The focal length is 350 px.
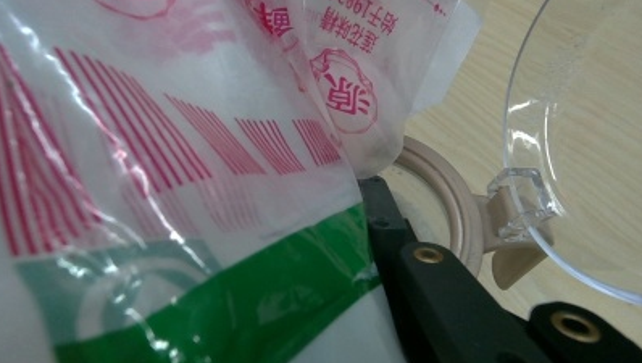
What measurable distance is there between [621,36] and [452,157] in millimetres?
193

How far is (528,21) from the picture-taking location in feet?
0.987

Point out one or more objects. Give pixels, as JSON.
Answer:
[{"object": "clear lid", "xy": [591, 146]}, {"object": "bag", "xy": [163, 184]}]

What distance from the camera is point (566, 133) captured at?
0.239m

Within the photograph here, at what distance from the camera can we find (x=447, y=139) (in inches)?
9.56

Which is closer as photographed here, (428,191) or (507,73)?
(428,191)

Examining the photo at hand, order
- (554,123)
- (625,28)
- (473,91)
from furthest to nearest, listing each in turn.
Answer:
(625,28)
(473,91)
(554,123)

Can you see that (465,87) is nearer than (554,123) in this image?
No

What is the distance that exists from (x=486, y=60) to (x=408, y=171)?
213 mm

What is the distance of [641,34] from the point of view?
0.283 m

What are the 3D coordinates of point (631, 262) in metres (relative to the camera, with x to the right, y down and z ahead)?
(0.171, 0.044, 0.193)

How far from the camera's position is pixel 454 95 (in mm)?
263

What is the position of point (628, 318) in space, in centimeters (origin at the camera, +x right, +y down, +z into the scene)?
(15.6, 7.0, 17.9)

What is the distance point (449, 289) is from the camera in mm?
61

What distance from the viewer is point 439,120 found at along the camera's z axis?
0.827 ft

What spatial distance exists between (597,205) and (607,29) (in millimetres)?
175

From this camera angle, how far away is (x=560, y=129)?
240 millimetres

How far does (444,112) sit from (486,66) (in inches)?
2.42
